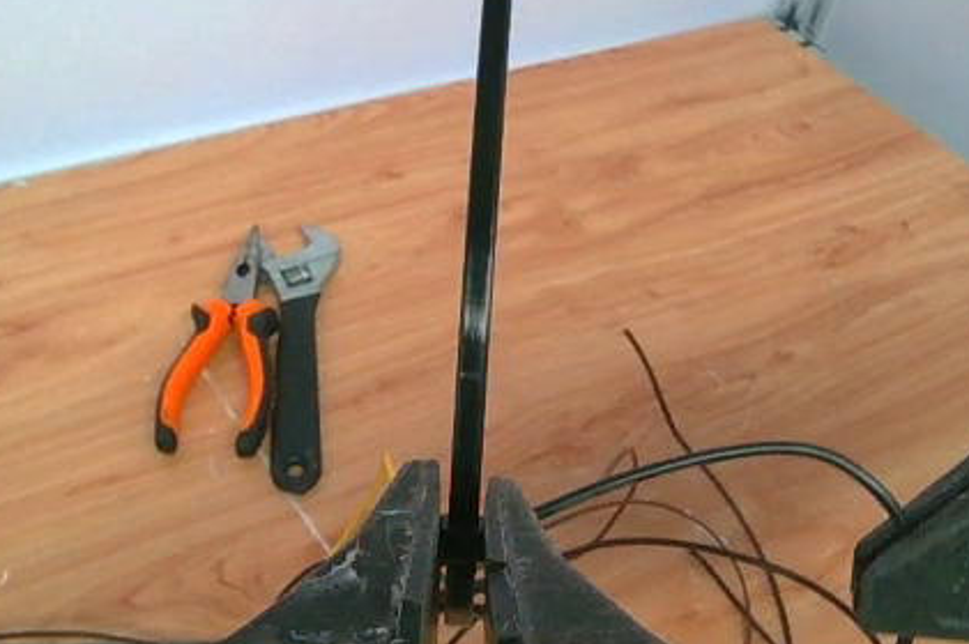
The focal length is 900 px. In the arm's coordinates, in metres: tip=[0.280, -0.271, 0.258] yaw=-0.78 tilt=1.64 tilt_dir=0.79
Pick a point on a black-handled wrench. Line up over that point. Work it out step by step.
Black-handled wrench: pixel (298, 274)
Spot straight below the gripper: (458, 492)
Gap right in the picture ≈ -0.094 m
Gap up in the picture ≈ 0.316 m
Picture right, in the arm's axes = (cos(yaw), sin(yaw)) = (cos(-0.78), sin(-0.78)) = (0.711, -0.703)
Picture up, in the arm's axes = (-sin(yaw), cos(yaw)) = (0.703, 0.711)
Move = gap right × picture right + gap up × picture up = -0.094 × (0.711, -0.703) + 0.316 × (0.703, 0.711) = (0.155, 0.291) m
Target = tip + move = (0.280, -0.271) + (0.155, 0.291) = (0.435, 0.020) m
Length of the move = √(0.155² + 0.291²) = 0.330 m
Lined up already (within 0.02 m)? 0.330 ≥ 0.02, so no
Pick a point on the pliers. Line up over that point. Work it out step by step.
Pliers: pixel (242, 313)
Spot straight below the gripper: (458, 492)
Gap right in the picture ≈ -0.116 m
Gap up in the picture ≈ 0.269 m
Picture right, in the arm's axes = (cos(yaw), sin(yaw)) = (cos(-0.78), sin(-0.78)) = (0.711, -0.703)
Picture up, in the arm's axes = (-sin(yaw), cos(yaw)) = (0.703, 0.711)
Move = gap right × picture right + gap up × picture up = -0.116 × (0.711, -0.703) + 0.269 × (0.703, 0.711) = (0.107, 0.273) m
Target = tip + move = (0.280, -0.271) + (0.107, 0.273) = (0.387, 0.002) m
Length of the move = √(0.107² + 0.273²) = 0.293 m
Lined up already (within 0.02 m)? 0.293 ≥ 0.02, so no
